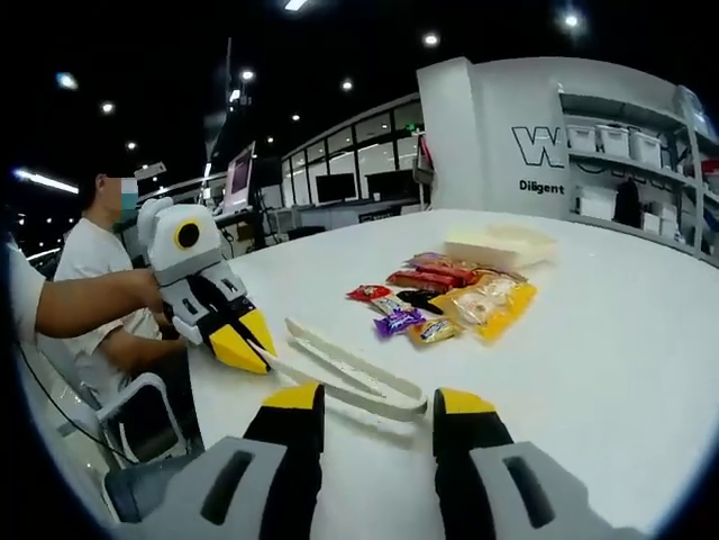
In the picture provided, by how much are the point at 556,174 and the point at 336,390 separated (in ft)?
9.195

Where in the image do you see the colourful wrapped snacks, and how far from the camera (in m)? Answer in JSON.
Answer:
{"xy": [444, 297], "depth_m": 0.219}

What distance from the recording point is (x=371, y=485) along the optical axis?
8.0 centimetres

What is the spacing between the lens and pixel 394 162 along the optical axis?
3.583 metres

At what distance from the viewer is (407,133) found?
3.237 m

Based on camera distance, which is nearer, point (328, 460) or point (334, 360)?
point (328, 460)

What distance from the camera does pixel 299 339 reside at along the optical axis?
19.3 centimetres

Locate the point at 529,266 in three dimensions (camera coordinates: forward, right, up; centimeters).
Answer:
(31.7, 24.9, 2.4)

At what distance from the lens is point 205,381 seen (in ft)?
0.479

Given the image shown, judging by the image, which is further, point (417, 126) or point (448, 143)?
point (417, 126)

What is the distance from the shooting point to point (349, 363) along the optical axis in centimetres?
16.6

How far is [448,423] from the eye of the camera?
74mm

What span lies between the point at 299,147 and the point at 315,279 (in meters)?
5.868

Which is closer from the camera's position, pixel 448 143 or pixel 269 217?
pixel 448 143

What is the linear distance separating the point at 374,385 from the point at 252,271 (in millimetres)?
385

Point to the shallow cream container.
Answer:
(500, 246)

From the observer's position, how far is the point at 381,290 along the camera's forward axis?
263 millimetres

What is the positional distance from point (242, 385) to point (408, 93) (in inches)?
162.09

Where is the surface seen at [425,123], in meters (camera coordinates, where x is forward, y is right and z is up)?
(2.370, 0.640, 1.919)
